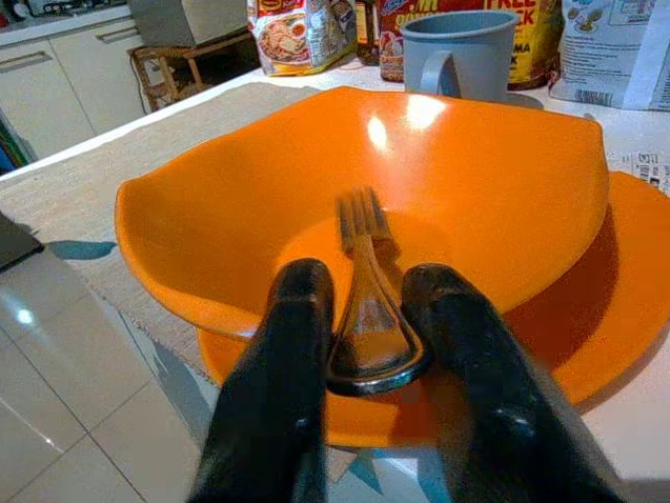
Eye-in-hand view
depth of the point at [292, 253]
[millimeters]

Maybe 219 millimeters.

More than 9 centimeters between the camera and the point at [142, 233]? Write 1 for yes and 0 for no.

1

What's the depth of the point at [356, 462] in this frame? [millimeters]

136 millimeters, roughly.

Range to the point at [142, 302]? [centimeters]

It's roughly 21.4 centimeters from the lens.

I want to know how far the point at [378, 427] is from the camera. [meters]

I'd say 0.128 meters.

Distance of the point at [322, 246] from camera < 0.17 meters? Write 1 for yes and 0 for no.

0

